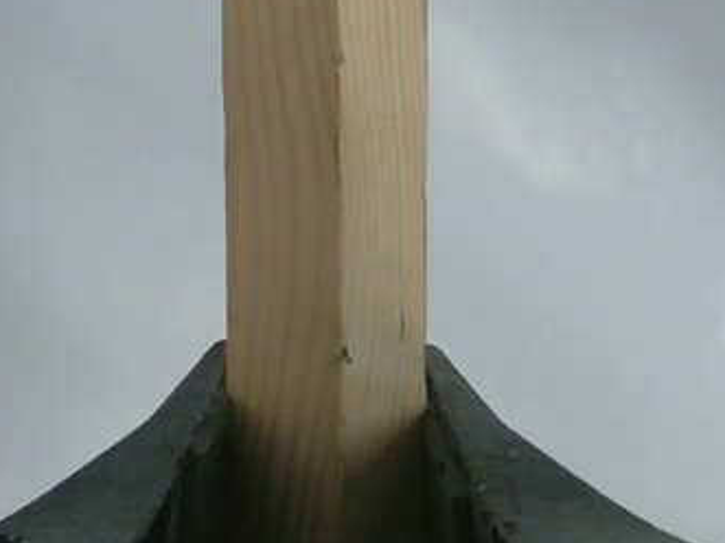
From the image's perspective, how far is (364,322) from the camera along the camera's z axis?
110mm

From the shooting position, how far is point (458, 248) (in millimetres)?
306

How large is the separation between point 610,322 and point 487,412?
8.93 inches

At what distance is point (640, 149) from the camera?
12.62 inches

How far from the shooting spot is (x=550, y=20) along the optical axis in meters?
0.303

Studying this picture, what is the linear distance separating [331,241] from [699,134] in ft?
0.829

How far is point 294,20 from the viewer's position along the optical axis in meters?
0.108

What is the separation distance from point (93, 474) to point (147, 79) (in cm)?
19.7

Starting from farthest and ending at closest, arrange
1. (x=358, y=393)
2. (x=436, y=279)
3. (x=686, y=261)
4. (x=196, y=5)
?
(x=686, y=261)
(x=436, y=279)
(x=196, y=5)
(x=358, y=393)

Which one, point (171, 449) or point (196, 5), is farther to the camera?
point (196, 5)

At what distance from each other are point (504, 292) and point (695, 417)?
0.090m

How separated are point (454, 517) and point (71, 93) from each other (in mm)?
215

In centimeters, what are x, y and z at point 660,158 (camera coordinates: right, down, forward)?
(10.1, -3.8, 32.3)

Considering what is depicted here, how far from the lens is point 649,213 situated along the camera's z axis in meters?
0.325

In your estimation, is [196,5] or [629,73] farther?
[629,73]

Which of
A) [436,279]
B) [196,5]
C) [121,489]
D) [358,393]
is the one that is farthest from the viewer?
[436,279]

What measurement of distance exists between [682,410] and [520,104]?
0.126 meters

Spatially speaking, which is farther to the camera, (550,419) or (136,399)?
(550,419)

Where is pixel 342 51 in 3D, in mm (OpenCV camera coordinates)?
(-2, -25, 105)

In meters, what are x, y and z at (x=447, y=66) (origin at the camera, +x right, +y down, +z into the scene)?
(0.026, -0.064, 0.296)

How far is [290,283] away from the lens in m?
0.111

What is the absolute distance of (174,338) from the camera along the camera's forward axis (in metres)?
0.284

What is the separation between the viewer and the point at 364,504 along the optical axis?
4.37 inches
